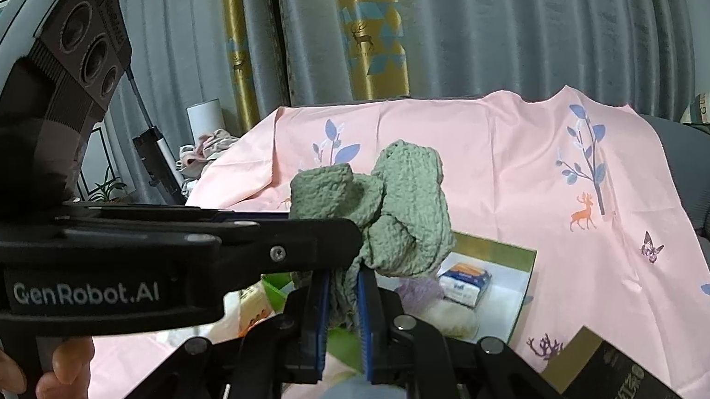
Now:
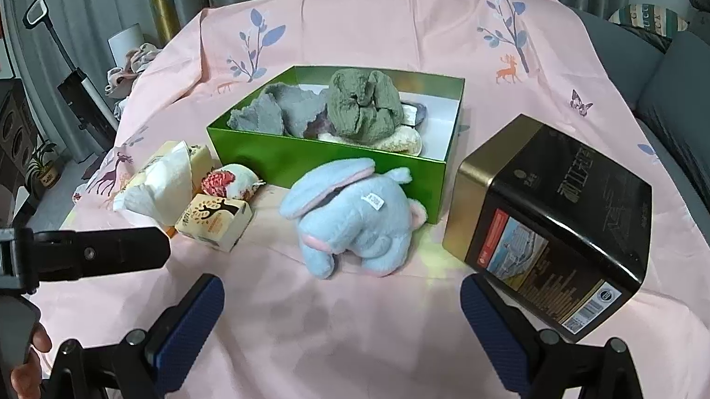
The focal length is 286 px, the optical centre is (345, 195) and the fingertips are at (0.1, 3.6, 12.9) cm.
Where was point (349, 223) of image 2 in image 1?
out of view
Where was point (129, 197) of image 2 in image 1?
[174, 334]
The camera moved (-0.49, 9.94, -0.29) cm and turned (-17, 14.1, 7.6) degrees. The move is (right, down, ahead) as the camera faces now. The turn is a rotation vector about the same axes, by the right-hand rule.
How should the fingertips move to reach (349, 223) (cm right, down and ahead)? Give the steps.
In image 1: out of view, so can't triangulate
Estimated depth ≈ 16.8 cm
Right of the camera = (x - centre x) * depth / focal length = (349 - 345) * 16.8 / 286 = 0.2 cm
Down from the camera = (y - centre y) * depth / focal length = (223 - 195) * 16.8 / 286 = 1.6 cm
Offset = (right, down, depth) - fingertips = (0.2, 1.6, 16.8) - (0.1, 3.6, 12.9) = (0.1, -2.0, 3.9) cm
If I closed now, would that point be between the fingertips? no
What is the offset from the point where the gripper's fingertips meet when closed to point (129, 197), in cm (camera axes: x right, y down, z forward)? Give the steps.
In image 1: (174, 334)
Lens distortion: too large to triangulate
Estimated depth ≈ 22.4 cm
Right of the camera ≈ -21.5 cm
Down from the camera ≈ 0.2 cm
Offset = (right, down, depth) - fingertips = (-21.5, 0.2, 22.4) - (0.1, 3.6, 12.9) = (-21.6, -3.4, 9.5) cm
If I closed now, would that point be between the fingertips? no
